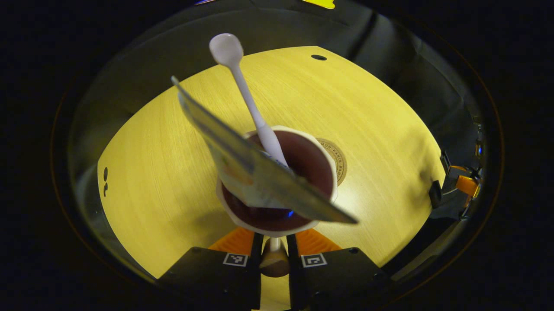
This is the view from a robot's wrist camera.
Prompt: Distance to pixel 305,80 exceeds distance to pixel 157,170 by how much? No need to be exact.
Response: about 8 centimeters

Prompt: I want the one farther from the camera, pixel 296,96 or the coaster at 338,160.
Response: pixel 296,96

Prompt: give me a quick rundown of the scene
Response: A wrist or gripper camera looks down at a cup on a light wood table, with a white spoon and a flat packet sticking out of it. The gripper's black and orange fingers are at the bottom, right by the cup. The surroundings past the table are dark, with some more black and orange hardware at the right edge.

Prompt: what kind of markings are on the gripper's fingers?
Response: black and white square tags

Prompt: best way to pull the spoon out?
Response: pinch the exposed end, lift gently

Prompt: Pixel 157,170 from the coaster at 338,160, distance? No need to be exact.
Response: about 34 centimeters

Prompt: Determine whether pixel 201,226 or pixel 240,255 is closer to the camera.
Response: pixel 240,255

